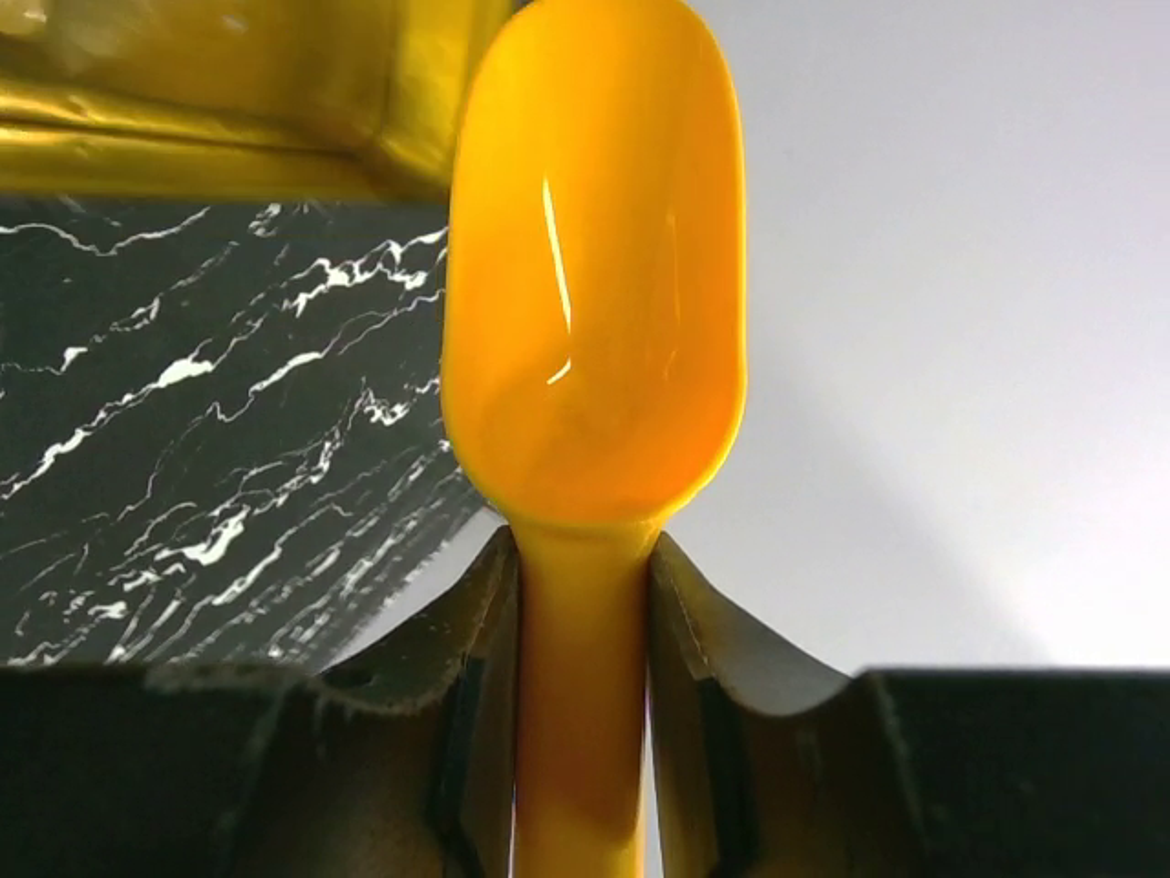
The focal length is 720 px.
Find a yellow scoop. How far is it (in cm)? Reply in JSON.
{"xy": [595, 379], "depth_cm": 11.2}
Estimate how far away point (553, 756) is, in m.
0.114
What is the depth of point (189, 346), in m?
0.320
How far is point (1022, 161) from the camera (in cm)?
40.8
